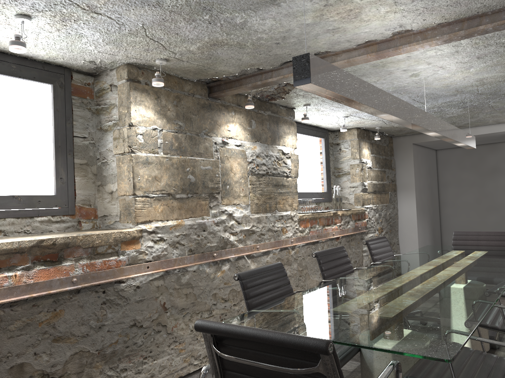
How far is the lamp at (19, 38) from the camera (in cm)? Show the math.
Edge pixels: (22, 14), (16, 53)
True size ~ 19.3 cm
Apparent size = sqrt((22 - 16)**2 + (53 - 14)**2) = 39 px
Focal length ~ 440 px
Distance from the camera = focal length * true size / apparent size = 440 * 19.3 / 39 = 217.7 cm
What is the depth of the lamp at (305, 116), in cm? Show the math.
Edge pixels: (306, 103), (305, 122)
True size ~ 18.9 cm
Apparent size = sqrt((306 - 305)**2 + (122 - 103)**2) = 19 px
Distance from the camera = focal length * true size / apparent size = 440 * 18.9 / 19 = 437.7 cm
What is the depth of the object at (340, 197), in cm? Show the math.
Edge pixels: (339, 185), (340, 209)
True size ~ 30.0 cm
Apparent size = sqrt((340 - 339)**2 + (209 - 185)**2) = 24 px
Distance from the camera = focal length * true size / apparent size = 440 * 30.0 / 24 = 550.0 cm
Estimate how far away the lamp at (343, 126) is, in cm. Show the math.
Edge pixels: (344, 115), (343, 132)
True size ~ 18.9 cm
Apparent size = sqrt((344 - 343)**2 + (132 - 115)**2) = 17 px
Distance from the camera = focal length * true size / apparent size = 440 * 18.9 / 17 = 489.2 cm
